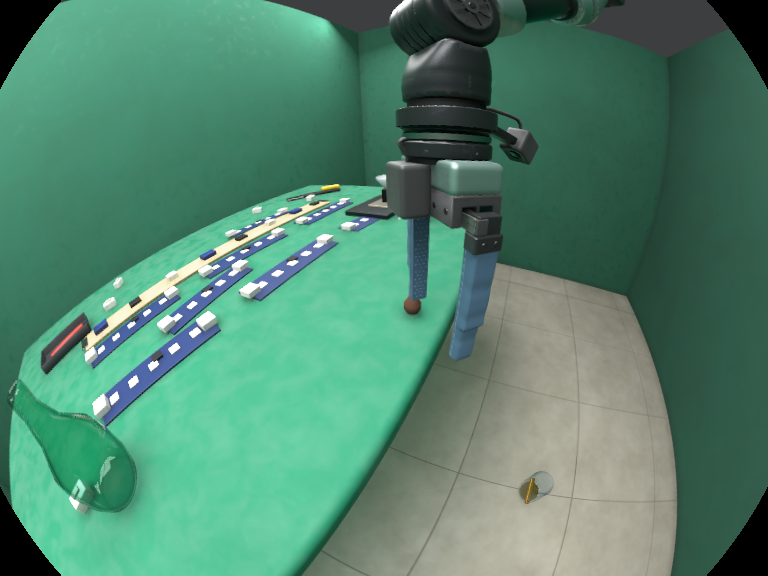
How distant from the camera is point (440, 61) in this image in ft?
0.344

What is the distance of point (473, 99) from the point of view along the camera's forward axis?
0.119 meters

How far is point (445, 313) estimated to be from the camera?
1.451ft

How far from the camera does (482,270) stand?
0.153 meters

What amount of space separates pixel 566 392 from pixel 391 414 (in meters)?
1.213

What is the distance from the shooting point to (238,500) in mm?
180

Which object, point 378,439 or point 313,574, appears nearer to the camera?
point 378,439

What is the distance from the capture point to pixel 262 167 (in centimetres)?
131.5

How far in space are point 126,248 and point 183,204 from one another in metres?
0.355

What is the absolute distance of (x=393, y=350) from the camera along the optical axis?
0.375 metres

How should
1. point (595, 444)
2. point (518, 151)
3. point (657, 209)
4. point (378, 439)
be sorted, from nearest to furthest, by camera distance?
point (518, 151), point (378, 439), point (595, 444), point (657, 209)

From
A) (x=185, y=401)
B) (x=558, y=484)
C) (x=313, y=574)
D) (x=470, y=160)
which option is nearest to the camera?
(x=470, y=160)

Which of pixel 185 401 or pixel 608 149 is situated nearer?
pixel 185 401

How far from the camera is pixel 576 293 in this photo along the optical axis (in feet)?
5.560

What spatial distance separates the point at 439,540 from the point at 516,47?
275.2 cm

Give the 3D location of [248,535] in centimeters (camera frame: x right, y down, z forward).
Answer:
(-13.5, 24.6, 14.9)

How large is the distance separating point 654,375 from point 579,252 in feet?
3.767

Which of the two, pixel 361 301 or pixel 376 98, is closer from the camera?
pixel 361 301

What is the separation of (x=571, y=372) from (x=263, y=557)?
1499mm

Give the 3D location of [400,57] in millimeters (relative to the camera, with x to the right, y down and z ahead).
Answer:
(135, -1890, 1545)

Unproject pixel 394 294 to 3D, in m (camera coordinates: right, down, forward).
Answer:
(0.020, 0.012, 0.496)

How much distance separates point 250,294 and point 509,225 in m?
2.003

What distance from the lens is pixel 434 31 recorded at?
9.6 cm
